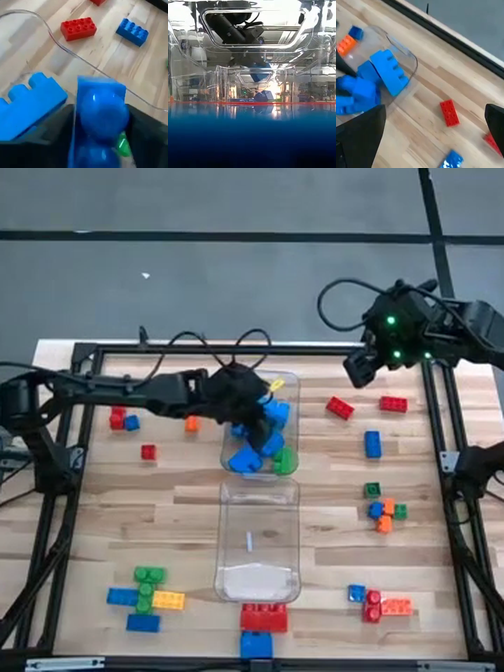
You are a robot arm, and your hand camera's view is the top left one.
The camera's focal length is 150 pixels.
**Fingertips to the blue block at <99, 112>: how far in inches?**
1.1

